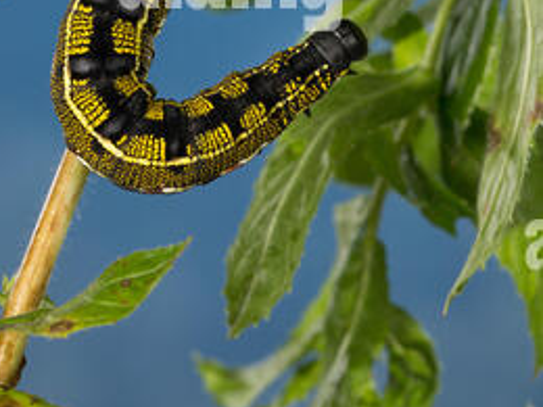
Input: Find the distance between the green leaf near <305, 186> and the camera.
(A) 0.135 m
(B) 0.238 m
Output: B
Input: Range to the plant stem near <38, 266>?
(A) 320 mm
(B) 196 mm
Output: B
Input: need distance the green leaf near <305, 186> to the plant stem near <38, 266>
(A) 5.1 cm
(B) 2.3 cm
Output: A
